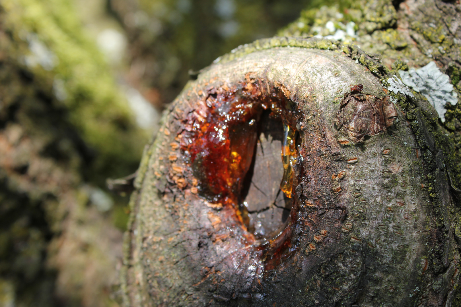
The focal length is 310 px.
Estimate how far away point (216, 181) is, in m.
0.09
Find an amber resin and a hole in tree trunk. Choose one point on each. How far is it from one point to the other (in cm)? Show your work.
Amber resin: pixel (288, 159), depth ≈ 8.8 cm
Hole in tree trunk: pixel (266, 182), depth ≈ 9.9 cm
Difference across the image ≈ 0.9 cm
Depth difference = 9.9 - 8.8 = 1.1 cm
Straight-line distance = √(difference across the image² + depth difference²) = √(0.9² + 1.1²) = 1.4 cm
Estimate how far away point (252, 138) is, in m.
0.10
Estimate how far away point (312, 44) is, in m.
0.09
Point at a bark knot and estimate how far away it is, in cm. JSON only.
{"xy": [364, 115], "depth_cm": 7.3}
